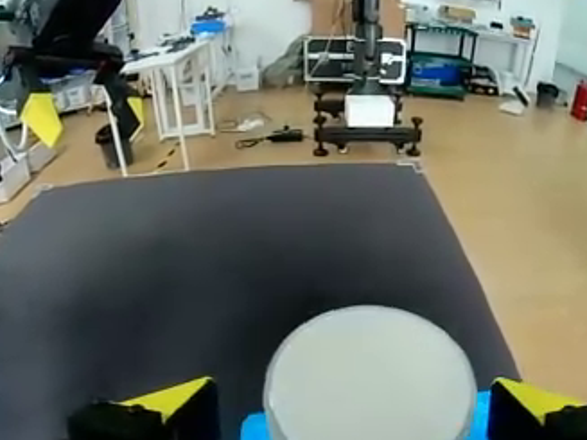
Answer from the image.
<question>Checking: how far is the point at (361, 157) from my camera right now (metres)? A rough figure will do.</question>
<answer>I'd estimate 2.3 m.</answer>
<question>Checking: how far is the point at (201, 401) from the point at (173, 146) (metres)? A rough figure will do.</question>
<answer>approx 2.8 m</answer>
<question>Which is closer: the point at (336, 361), the point at (173, 146)?</question>
<answer>The point at (336, 361) is in front.</answer>
<question>How far is the point at (336, 361) located from the point at (198, 72) (metres)? A rough figure will do.</question>
<answer>approx 2.9 m</answer>
<question>Of the point at (198, 72) and the point at (201, 401), which is a longer way from the camera?</question>
<answer>That's the point at (198, 72).</answer>
<question>Depth of the point at (243, 157) from the viewer (metres)? A rough figure will do.</question>
<answer>Roughly 2.4 m.</answer>
<question>depth from camera for the point at (306, 126)
(Unit: metres) A rough figure will do.</question>
<answer>It's roughly 2.8 m from the lens.</answer>
